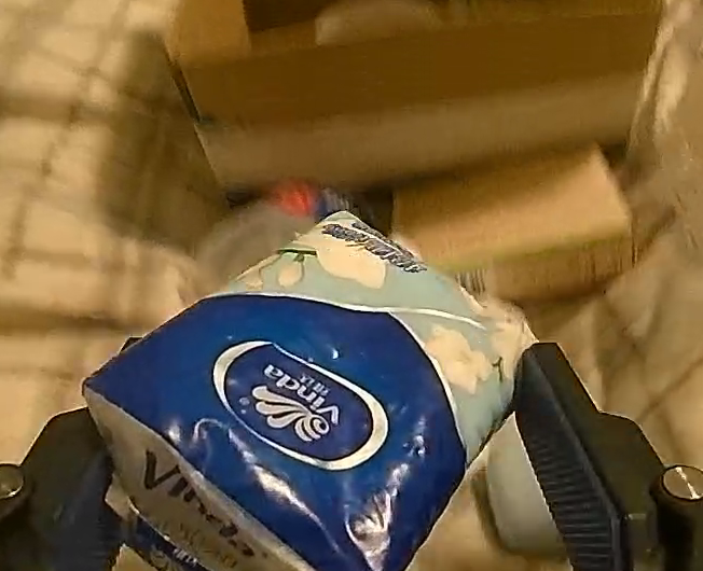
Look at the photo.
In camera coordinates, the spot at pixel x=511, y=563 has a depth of 19.4 cm.
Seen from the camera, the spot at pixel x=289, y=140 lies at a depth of 29.4 cm.
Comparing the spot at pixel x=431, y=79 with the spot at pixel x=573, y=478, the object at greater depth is the spot at pixel x=431, y=79.
